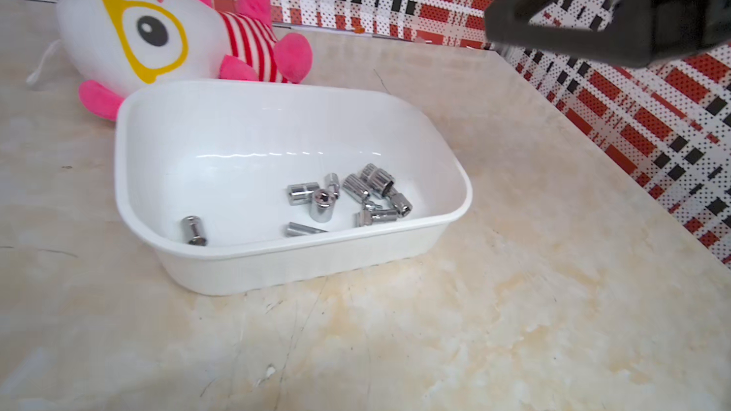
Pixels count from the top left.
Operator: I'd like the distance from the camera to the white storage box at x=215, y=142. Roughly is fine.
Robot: Estimated at 29 centimeters.
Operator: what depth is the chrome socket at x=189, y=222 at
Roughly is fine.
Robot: 24 centimeters or so.
